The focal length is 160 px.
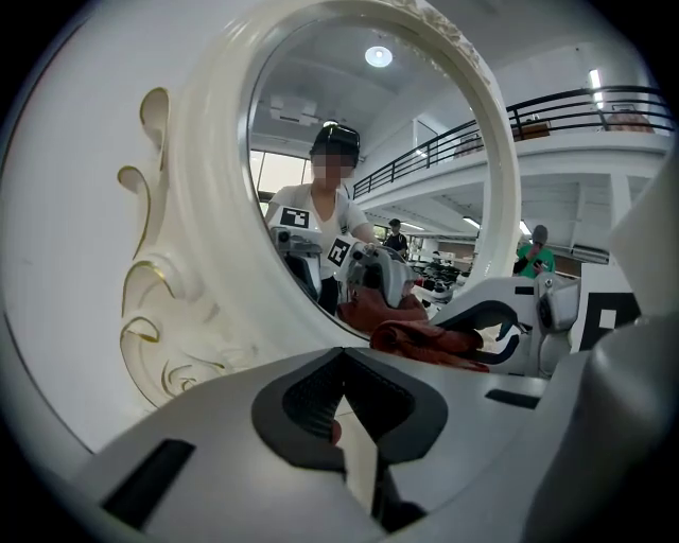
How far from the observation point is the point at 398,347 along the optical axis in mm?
127

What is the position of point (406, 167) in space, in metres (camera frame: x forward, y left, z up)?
(3.693, -1.749, 2.738)

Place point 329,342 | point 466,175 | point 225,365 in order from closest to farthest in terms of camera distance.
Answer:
point 225,365
point 329,342
point 466,175

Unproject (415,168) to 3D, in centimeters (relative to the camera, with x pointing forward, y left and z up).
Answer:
(352.6, -190.7, 261.5)

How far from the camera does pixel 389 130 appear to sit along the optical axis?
13.187 ft

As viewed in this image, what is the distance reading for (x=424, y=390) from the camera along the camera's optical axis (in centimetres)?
5.0

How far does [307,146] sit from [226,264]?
665.0cm

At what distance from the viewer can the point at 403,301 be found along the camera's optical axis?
8.96 inches

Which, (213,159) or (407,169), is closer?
(213,159)

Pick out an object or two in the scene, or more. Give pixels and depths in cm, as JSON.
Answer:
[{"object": "cloth", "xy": [424, 340], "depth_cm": 12.0}]

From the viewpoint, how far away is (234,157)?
8.0cm

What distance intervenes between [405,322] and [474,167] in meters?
3.181

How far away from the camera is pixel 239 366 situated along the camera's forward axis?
0.107 metres

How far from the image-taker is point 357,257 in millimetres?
296

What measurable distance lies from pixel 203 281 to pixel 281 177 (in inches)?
260.40

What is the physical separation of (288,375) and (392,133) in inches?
242.33

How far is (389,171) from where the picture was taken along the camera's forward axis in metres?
4.421

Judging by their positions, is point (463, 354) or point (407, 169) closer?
point (463, 354)
